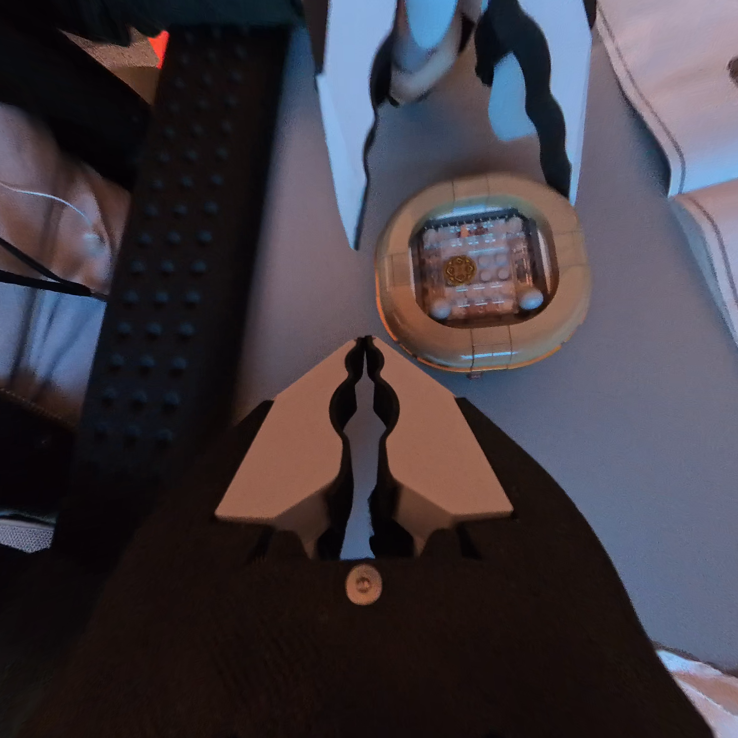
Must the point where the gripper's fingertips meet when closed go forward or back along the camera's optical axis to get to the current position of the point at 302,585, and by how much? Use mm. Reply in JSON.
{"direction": "back", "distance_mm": 103}

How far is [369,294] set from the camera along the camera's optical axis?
0.669 feet

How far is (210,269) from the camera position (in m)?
0.200

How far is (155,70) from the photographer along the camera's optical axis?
360 millimetres

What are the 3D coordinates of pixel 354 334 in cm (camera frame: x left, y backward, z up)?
(0.9, -20.1, 2.3)

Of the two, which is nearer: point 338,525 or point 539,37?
point 539,37

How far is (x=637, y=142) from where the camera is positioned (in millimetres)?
194

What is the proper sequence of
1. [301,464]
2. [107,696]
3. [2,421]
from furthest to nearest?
[2,421] > [301,464] > [107,696]

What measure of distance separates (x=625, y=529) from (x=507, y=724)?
17.2 centimetres

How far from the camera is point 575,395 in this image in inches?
6.86

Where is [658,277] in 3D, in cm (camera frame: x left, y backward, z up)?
(-16.7, -17.9, 5.3)

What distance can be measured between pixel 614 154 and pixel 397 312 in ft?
0.610

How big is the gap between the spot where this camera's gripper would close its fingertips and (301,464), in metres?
0.087

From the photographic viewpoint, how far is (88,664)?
4.5cm

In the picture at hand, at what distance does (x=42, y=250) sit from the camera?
0.749ft

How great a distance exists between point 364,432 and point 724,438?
7.41 inches

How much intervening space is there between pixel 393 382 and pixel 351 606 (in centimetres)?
6.6

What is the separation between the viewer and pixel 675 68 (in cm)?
19.7

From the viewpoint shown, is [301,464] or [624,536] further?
[624,536]

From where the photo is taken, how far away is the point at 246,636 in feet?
0.146

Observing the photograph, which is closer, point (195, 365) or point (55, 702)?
point (55, 702)

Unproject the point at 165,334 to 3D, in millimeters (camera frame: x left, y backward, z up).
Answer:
(129, -196, 22)

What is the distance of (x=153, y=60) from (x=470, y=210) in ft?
1.542

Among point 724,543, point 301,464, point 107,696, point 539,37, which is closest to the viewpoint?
point 107,696

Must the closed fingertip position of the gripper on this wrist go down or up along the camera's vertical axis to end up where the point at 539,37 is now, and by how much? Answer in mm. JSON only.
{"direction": "up", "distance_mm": 121}

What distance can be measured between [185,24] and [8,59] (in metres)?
0.119

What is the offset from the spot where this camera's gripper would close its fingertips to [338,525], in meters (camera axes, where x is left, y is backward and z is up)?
(0.016, -0.027, -0.104)
